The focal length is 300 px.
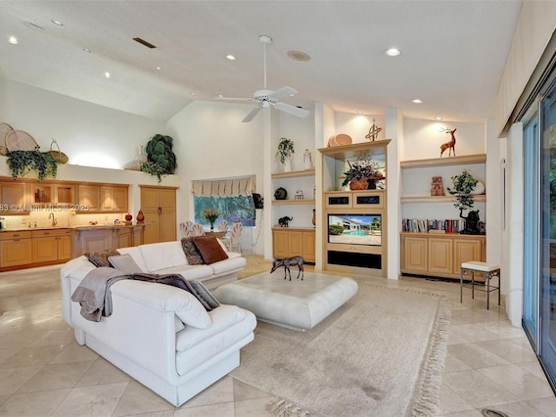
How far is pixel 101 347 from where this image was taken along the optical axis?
2692mm

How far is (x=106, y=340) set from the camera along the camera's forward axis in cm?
240

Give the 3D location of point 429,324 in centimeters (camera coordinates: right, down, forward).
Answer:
(169, 130, 338)

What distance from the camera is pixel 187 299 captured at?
1972 millimetres

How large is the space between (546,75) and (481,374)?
89.7 inches

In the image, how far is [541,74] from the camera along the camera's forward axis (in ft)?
7.03

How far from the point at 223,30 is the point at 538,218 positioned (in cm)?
377

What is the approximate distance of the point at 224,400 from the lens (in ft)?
6.80

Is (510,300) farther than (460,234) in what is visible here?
No

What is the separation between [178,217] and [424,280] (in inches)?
290

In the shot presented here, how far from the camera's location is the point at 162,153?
929 centimetres

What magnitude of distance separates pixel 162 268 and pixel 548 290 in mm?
4337

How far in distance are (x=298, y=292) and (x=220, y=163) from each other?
606cm

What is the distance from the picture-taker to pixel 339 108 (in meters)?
6.25

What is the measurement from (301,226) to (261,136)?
262 centimetres

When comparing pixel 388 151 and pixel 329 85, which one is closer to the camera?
pixel 329 85

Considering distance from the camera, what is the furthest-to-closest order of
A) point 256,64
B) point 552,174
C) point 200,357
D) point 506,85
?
point 256,64 → point 506,85 → point 552,174 → point 200,357

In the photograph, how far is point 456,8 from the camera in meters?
2.33

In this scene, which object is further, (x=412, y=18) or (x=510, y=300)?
(x=510, y=300)

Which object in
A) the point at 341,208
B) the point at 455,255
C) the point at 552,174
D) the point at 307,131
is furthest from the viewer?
the point at 307,131

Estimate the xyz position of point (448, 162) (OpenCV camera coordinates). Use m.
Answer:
(3.07, -0.82, 5.42)

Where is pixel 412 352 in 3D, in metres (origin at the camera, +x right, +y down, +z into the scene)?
(1.22, 1.30, 2.72)

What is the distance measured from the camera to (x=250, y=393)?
84.9 inches
